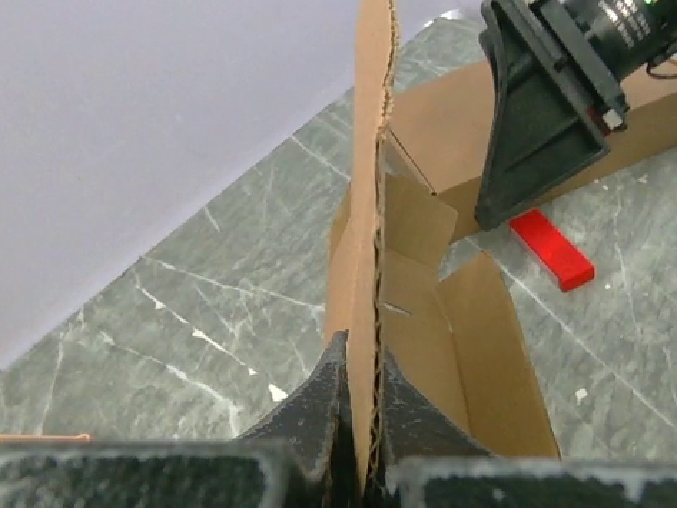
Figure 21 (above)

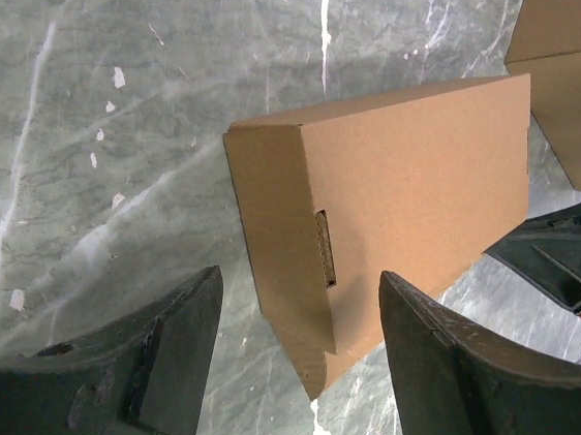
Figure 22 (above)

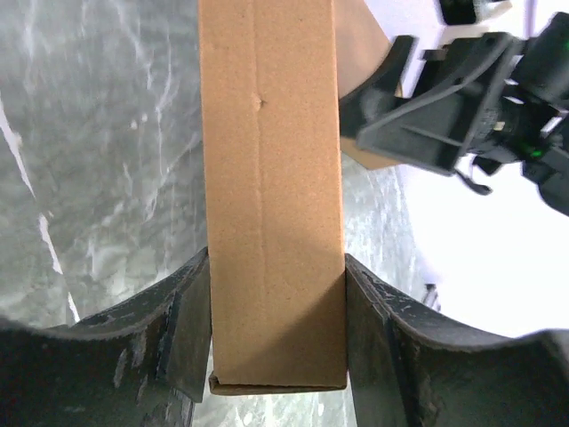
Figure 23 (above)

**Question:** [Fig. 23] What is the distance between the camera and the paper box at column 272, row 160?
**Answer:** The paper box at column 272, row 160 appears at a camera distance of 125 mm.

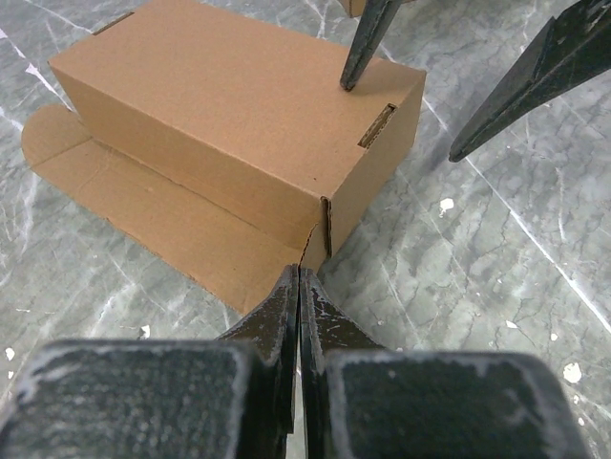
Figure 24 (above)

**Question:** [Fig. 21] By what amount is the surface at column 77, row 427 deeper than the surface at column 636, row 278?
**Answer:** With the surface at column 636, row 278 set to zero depth, the surface at column 77, row 427 sits at 76 mm.

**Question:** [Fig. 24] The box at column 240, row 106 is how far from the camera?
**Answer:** As far as I can tell, the box at column 240, row 106 is 174 mm from the camera.

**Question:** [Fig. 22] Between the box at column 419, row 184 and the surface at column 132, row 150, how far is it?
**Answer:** The actual distance between the surface at column 132, row 150 and the box at column 419, row 184 is close to 119 mm.

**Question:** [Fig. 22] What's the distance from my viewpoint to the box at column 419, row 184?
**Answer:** Along the camera's viewing axis, the box at column 419, row 184 is 179 mm out.

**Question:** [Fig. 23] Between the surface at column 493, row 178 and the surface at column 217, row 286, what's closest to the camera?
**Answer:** Checking the surface at column 493, row 178 against the surface at column 217, row 286, the one with less depth is the surface at column 217, row 286.

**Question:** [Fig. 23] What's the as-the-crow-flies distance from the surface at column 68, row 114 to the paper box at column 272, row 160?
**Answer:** The distance separating the surface at column 68, row 114 and the paper box at column 272, row 160 is roughly 138 mm.

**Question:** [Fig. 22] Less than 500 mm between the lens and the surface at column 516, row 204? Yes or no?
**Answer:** yes

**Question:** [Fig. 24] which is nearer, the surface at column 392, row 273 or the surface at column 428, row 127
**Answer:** The nearer to the camera, of the surface at column 392, row 273 and the surface at column 428, row 127, is the surface at column 392, row 273.

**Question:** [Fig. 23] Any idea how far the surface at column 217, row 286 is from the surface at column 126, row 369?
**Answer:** Taking depth into account, the surface at column 217, row 286 and the surface at column 126, row 369 are 62 mm apart.

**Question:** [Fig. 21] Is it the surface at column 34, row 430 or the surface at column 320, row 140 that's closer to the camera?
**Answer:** Comparing the surface at column 34, row 430 with the surface at column 320, row 140, the nearer to the camera is the surface at column 34, row 430.

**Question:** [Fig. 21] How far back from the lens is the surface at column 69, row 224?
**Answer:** From the lens, the surface at column 69, row 224 is about 603 mm away.

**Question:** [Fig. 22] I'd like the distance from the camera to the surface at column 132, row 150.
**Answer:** Seen from the camera, the surface at column 132, row 150 lies at a depth of 152 mm.

